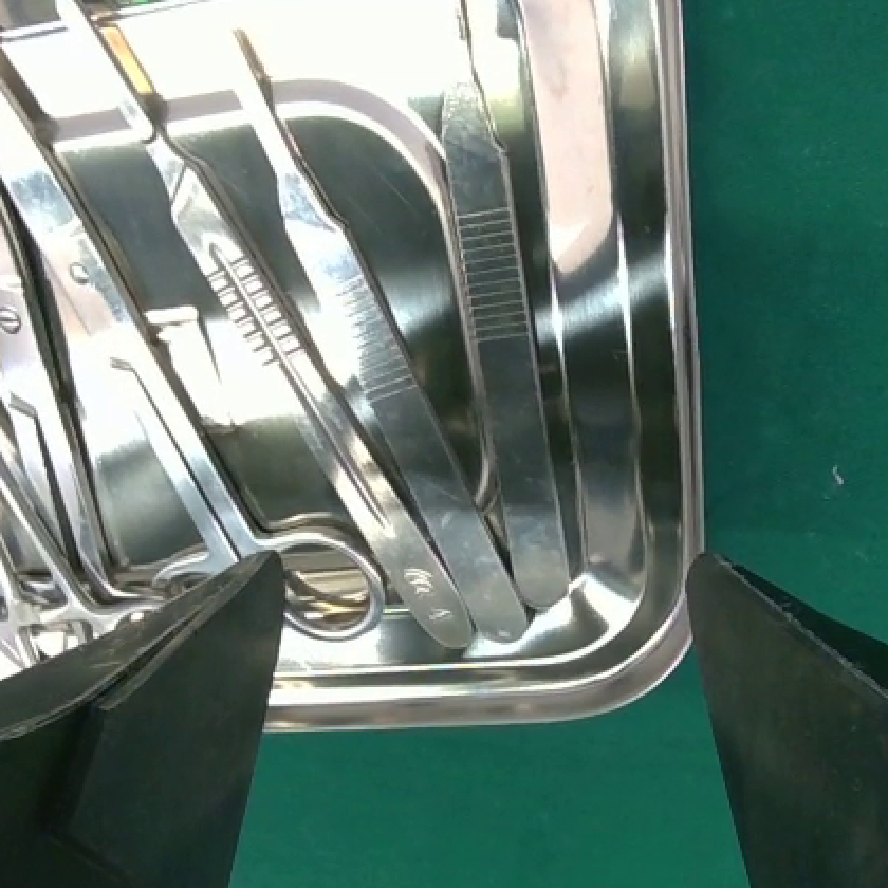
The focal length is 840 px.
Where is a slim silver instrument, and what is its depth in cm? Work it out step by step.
Location: (491, 286)
Edges: (459, 285), (522, 275)
Size in pixels = sqrt((522 - 459)**2 + (285 - 275)**2) = 64 px
Real size ~ 1.1 cm
Distance = focal length * real size / size in pixels = 840 * 1.1 / 64 = 14.4 cm
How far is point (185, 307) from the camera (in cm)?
15.4
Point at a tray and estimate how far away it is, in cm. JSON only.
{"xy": [576, 37], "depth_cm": 12.6}
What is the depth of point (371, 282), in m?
0.148
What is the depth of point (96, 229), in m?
0.149
